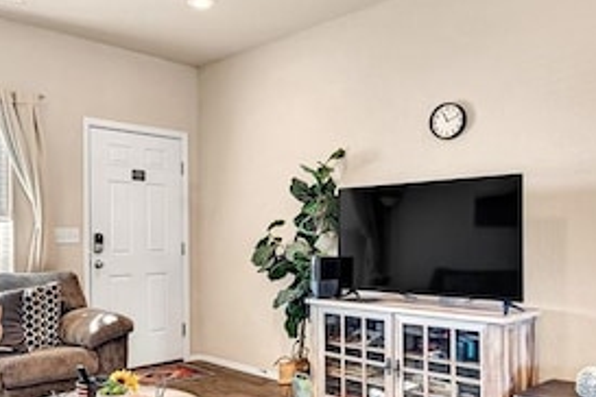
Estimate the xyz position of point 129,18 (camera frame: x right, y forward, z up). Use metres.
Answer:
(-1.24, 4.18, 1.30)

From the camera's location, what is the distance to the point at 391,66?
4.02 meters

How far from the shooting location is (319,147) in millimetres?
4407

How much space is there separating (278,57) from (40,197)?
7.11 ft

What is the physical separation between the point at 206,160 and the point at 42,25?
70.6 inches

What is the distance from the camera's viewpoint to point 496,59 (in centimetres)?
355

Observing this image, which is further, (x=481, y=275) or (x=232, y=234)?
(x=232, y=234)

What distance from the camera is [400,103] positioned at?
13.0 feet

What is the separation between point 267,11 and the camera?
4.19m

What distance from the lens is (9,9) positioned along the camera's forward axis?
13.0 ft

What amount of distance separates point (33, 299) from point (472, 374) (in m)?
2.63

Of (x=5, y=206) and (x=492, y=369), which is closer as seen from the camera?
(x=492, y=369)

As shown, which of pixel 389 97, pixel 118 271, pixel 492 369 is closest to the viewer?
pixel 492 369

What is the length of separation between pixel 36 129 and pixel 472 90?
303cm

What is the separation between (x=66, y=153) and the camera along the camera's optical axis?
14.5 feet

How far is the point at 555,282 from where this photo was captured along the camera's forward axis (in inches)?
128

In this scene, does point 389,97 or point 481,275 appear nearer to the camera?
point 481,275

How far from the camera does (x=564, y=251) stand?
324 centimetres

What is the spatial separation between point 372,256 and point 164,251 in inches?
86.8

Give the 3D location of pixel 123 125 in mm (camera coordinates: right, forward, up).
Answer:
(-1501, 4817, 610)

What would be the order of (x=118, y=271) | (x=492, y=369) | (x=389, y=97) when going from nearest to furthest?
(x=492, y=369)
(x=389, y=97)
(x=118, y=271)

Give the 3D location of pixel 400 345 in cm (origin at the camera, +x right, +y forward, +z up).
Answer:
(56, 327, -83)

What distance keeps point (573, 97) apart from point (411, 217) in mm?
1040
